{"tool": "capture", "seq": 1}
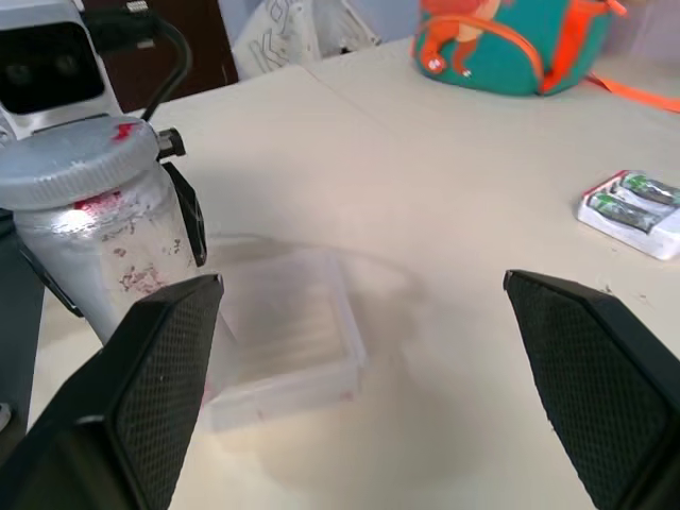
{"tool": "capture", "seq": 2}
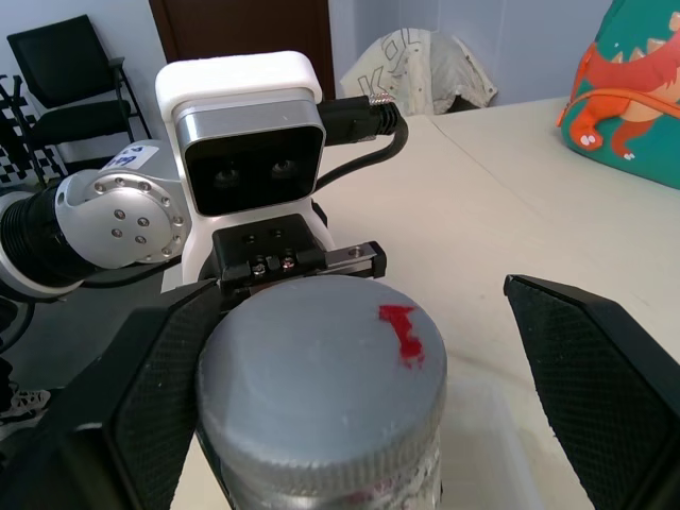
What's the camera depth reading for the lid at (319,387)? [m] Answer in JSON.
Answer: {"estimate_m": 0.073}
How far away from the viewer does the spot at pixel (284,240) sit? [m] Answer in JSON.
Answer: {"estimate_m": 0.148}
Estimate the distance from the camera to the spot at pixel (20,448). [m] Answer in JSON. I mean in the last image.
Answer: {"estimate_m": 0.050}
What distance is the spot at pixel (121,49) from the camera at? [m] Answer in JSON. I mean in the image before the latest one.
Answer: {"estimate_m": 0.187}
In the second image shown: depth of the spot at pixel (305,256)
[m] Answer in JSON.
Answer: {"estimate_m": 0.142}
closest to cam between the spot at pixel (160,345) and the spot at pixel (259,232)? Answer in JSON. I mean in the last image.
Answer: {"estimate": "spot at pixel (160,345)"}
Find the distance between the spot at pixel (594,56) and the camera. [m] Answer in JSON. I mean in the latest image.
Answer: {"estimate_m": 0.524}
